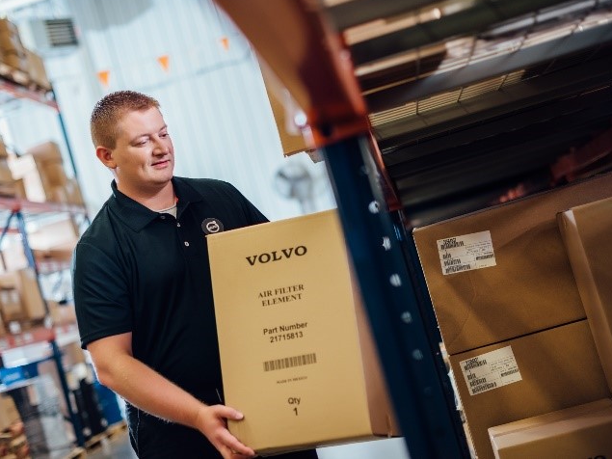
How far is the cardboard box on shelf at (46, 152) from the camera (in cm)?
699.2
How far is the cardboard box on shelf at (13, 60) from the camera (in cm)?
654.7
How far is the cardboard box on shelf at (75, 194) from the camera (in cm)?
739.1
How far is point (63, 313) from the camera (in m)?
6.801
